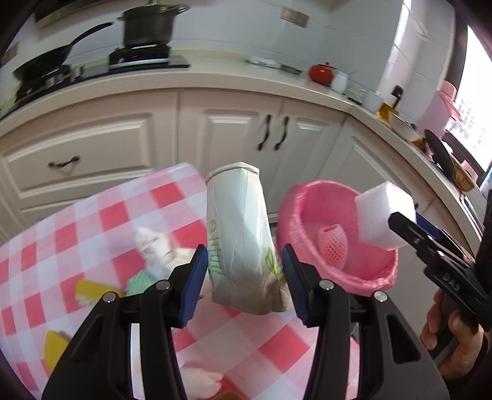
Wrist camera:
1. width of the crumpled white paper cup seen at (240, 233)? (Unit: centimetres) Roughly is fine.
4 centimetres
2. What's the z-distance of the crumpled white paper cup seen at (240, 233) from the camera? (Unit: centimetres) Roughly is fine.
10 centimetres
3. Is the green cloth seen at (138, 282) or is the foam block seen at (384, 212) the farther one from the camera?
The green cloth
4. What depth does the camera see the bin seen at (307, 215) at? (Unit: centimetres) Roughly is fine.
41 centimetres
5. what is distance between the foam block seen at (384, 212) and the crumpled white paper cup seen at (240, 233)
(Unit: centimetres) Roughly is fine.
15 centimetres
